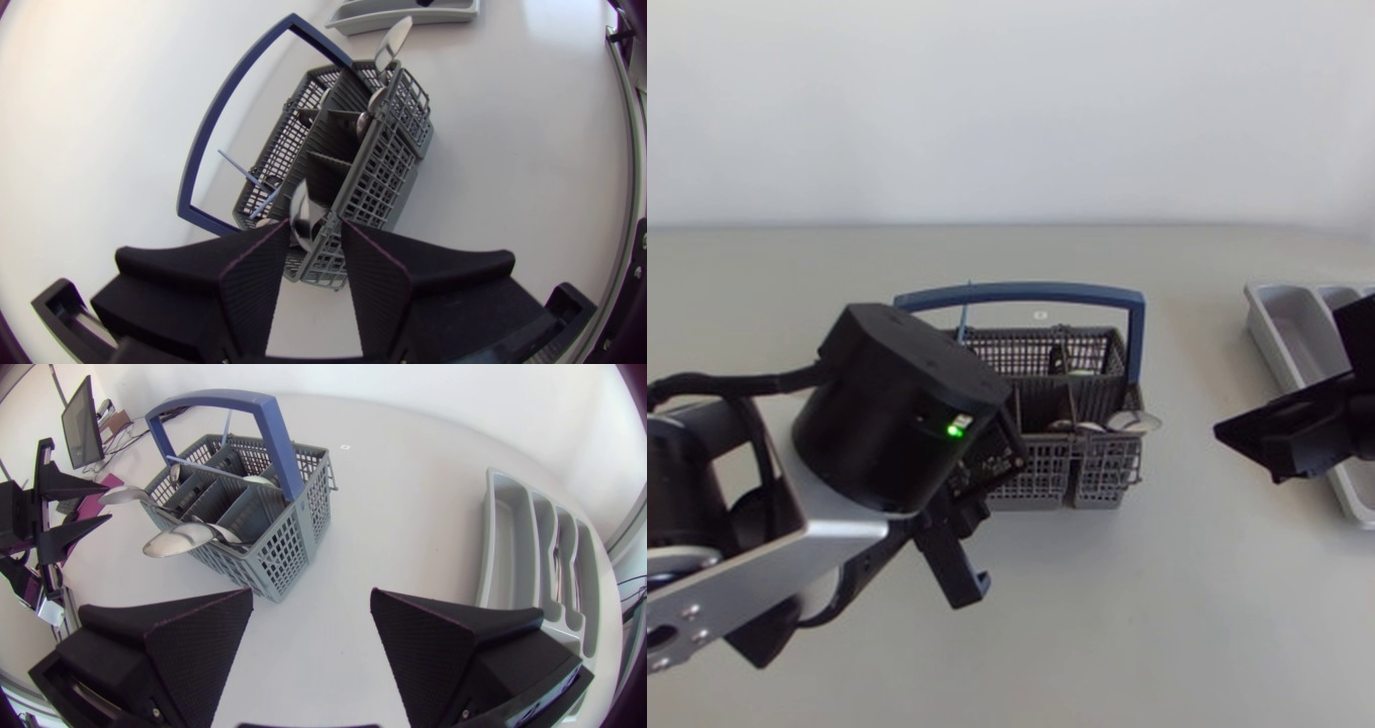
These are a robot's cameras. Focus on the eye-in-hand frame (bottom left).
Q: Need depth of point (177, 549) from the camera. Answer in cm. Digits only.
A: 12.3
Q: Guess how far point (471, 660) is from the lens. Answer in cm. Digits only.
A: 4.1
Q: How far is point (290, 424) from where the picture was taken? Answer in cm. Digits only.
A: 52.7
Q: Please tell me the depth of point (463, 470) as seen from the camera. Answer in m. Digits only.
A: 0.370
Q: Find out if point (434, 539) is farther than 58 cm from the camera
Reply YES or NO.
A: NO
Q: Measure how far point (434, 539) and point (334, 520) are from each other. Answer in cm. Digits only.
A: 14.7
